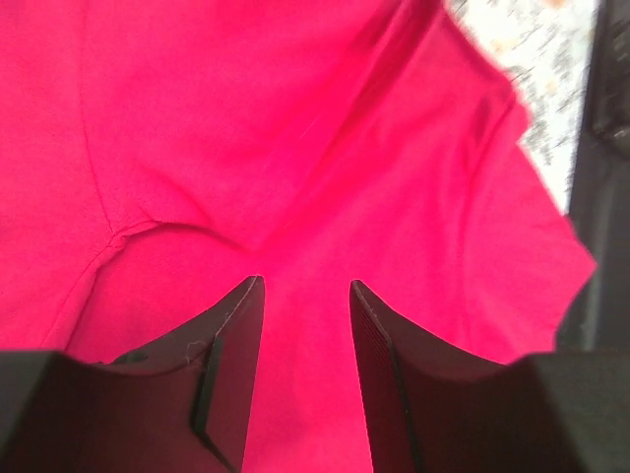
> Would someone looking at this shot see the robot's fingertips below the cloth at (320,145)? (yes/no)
Yes.
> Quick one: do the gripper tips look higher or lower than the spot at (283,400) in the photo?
Higher.
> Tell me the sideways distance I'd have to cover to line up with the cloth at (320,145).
Right: 0.8 cm.
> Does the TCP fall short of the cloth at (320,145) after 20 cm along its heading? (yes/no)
No.
